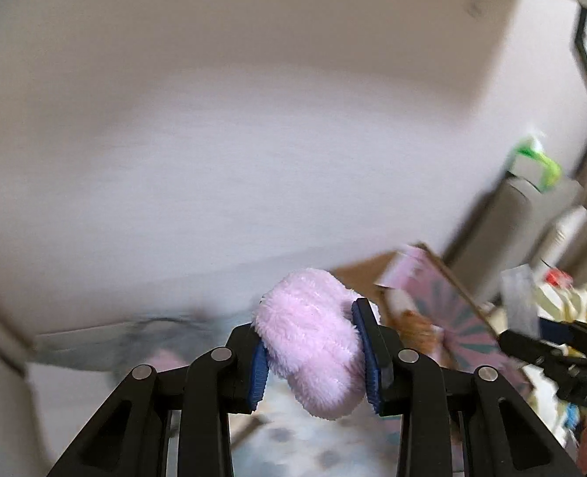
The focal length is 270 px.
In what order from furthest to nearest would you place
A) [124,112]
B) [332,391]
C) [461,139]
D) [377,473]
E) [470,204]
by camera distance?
[470,204] > [461,139] > [377,473] > [124,112] > [332,391]

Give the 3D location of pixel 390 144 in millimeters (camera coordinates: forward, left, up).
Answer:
(274, -107, 107)

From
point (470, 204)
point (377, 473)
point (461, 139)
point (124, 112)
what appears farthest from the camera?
point (470, 204)

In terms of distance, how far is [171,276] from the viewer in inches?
10.61

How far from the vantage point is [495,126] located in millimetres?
328

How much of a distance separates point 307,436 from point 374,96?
1.172 ft

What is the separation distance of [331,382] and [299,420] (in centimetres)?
22.6

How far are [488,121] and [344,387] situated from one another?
0.44 metres

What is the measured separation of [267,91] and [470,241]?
1.828 ft

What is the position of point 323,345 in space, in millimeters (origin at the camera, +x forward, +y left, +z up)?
(93, -11, -39)

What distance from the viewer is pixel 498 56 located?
0.735 ft

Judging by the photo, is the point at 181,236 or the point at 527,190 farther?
the point at 527,190

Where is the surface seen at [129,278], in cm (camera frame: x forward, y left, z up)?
(24.5, 17.4, -4.0)

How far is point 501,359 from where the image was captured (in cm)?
23.6

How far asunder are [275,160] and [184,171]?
0.259ft

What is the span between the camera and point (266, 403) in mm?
261

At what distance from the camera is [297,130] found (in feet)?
0.71

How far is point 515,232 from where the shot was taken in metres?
0.42

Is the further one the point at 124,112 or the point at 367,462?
the point at 367,462

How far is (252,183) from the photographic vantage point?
0.24 m

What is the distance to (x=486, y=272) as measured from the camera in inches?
19.32

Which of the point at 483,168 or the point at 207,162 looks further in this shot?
the point at 483,168

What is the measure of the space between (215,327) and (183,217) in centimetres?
17.0
